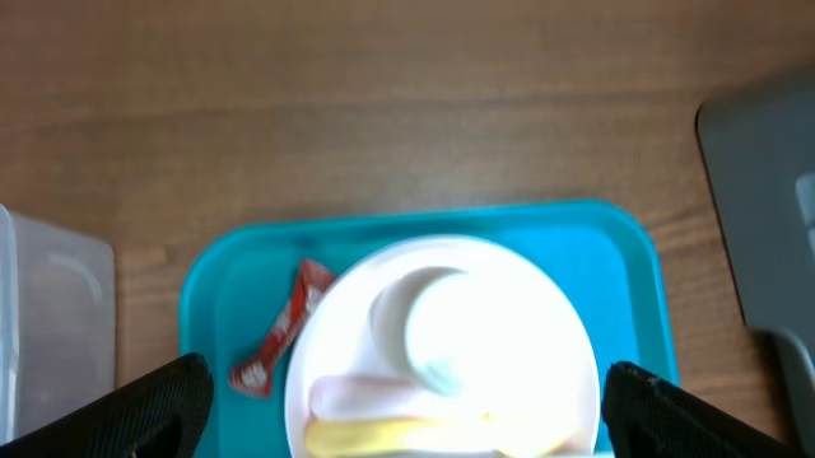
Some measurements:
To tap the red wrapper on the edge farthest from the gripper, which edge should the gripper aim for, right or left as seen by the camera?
Left.
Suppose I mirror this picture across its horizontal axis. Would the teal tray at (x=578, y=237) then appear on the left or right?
Right.
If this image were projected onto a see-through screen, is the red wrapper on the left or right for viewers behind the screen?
Right.
